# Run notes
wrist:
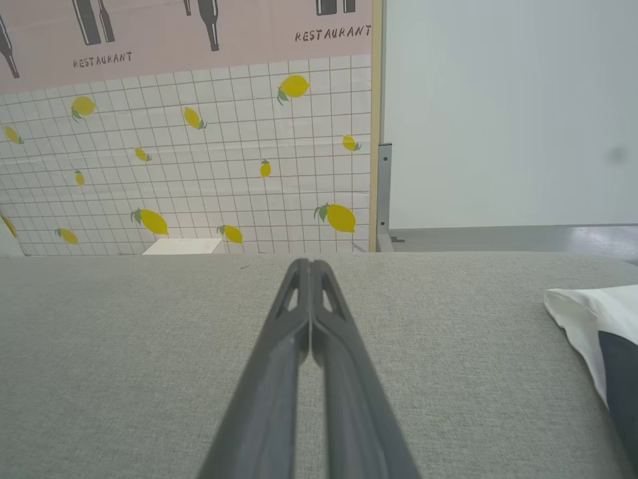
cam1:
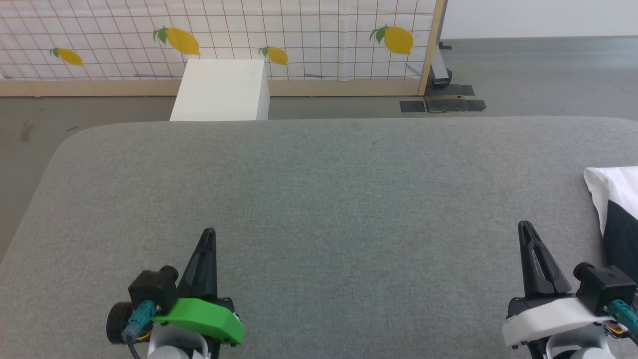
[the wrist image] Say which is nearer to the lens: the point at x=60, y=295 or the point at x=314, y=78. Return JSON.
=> {"value": "point at x=60, y=295"}
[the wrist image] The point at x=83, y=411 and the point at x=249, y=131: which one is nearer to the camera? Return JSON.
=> {"value": "point at x=83, y=411"}
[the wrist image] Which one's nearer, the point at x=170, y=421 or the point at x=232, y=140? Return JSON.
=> {"value": "point at x=170, y=421"}
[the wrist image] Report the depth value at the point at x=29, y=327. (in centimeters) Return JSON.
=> {"value_cm": 32.1}
